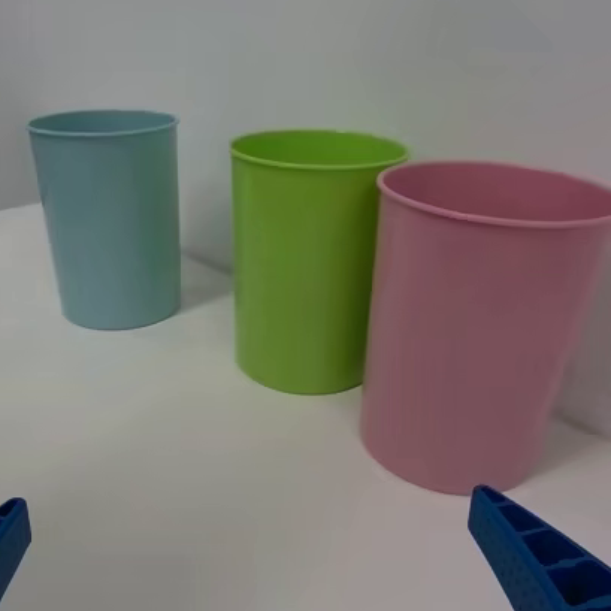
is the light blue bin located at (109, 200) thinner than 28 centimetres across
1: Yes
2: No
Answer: 1
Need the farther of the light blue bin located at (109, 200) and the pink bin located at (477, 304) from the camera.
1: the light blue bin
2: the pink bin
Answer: 1
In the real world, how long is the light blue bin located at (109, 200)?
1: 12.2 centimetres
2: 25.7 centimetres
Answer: 2
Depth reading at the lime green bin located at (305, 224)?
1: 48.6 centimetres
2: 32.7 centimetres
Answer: 1
